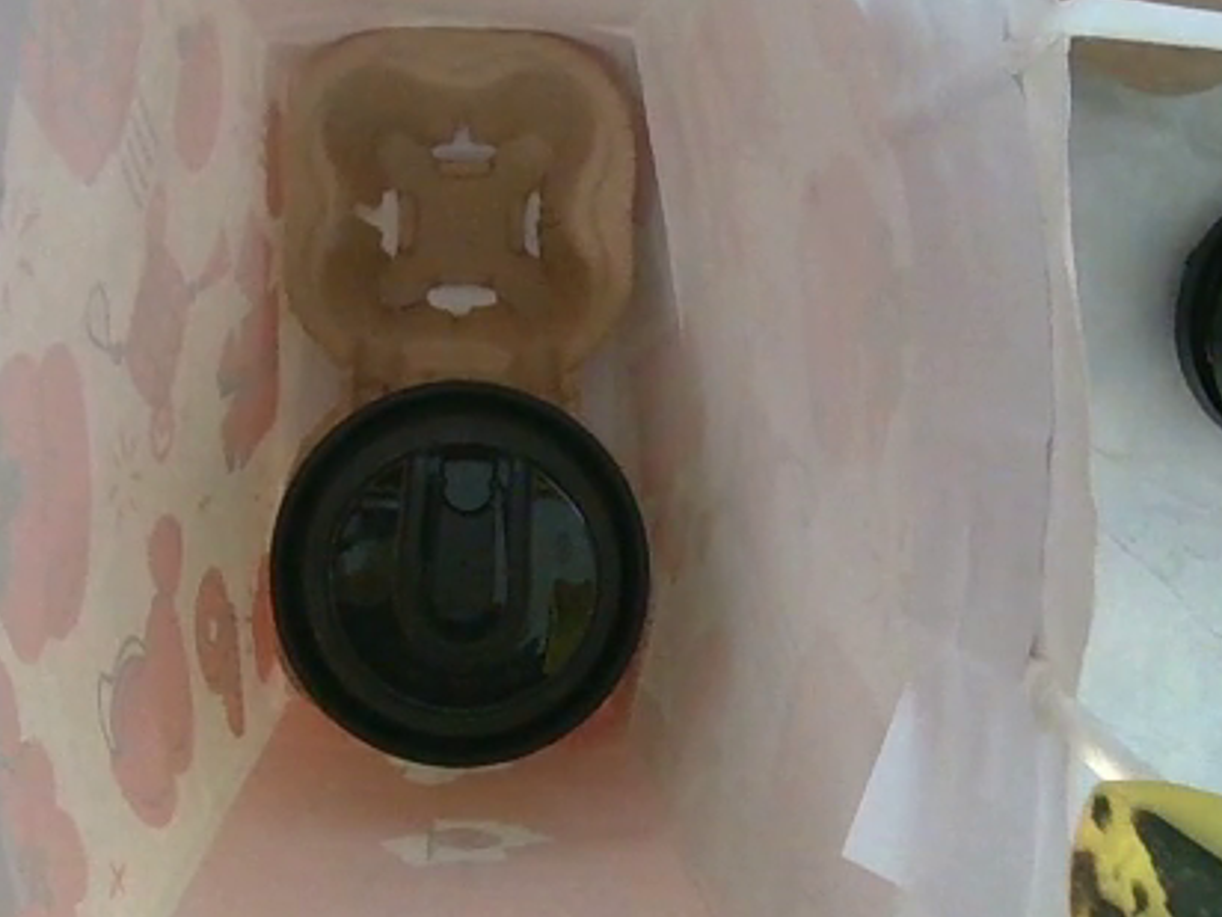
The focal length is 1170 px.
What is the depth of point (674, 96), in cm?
30.4
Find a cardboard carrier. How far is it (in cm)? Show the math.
Pixel: (455, 224)
Edge pixels: (280, 215), (633, 215)
Apparent size = 633 - 280 = 353 px
Real size ≈ 10.7 cm
Distance from the camera = focal length × real size / apparent size = 1170 × 10.7 / 353 = 35.5 cm
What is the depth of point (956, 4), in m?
0.142
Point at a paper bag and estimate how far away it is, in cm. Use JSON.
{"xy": [891, 283], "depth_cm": 17.8}
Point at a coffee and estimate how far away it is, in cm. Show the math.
Pixel: (461, 571)
Edge pixels: (458, 381), (458, 767)
Apparent size = 767 - 381 = 386 px
Real size ≈ 8.8 cm
Distance from the camera = focal length × real size / apparent size = 1170 × 8.8 / 386 = 26.7 cm
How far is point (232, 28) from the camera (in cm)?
29.7
